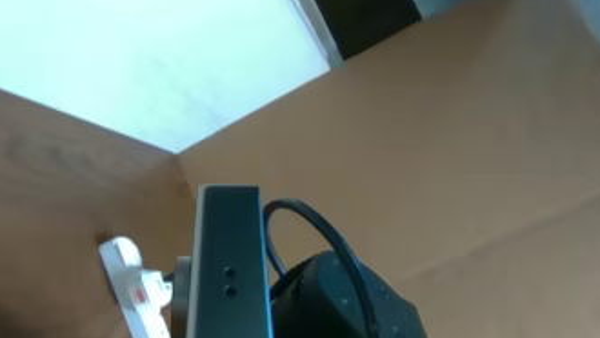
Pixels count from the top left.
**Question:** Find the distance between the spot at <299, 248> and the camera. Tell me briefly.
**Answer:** I'd estimate 108.3 cm.

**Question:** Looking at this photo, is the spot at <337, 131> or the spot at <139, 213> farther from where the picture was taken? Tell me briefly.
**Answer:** The spot at <337, 131>, it's more distant.

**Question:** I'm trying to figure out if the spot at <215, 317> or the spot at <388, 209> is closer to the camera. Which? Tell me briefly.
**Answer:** I'd say the spot at <215, 317>.

